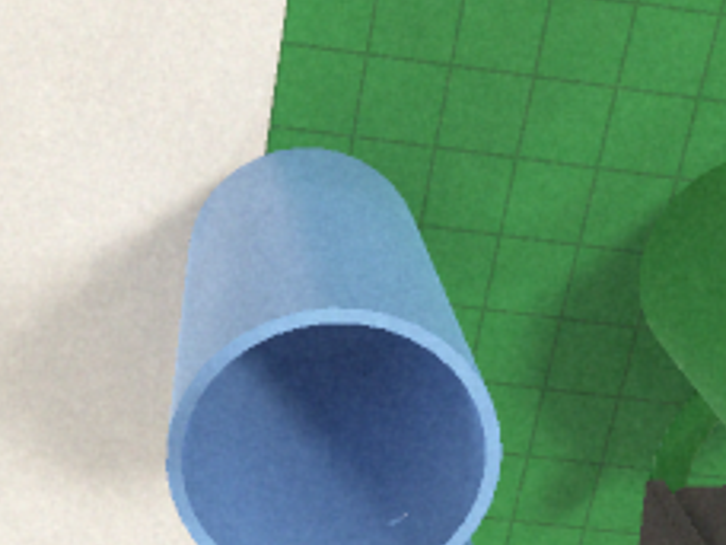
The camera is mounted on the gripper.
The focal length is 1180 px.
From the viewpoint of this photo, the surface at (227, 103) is 0.316 metres away.
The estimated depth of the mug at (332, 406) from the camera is 0.315 metres.
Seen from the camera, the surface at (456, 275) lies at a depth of 0.341 metres.
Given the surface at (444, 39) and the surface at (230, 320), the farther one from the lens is the surface at (444, 39).
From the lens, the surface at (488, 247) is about 0.338 metres away.
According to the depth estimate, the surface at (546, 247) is 0.340 metres from the camera.
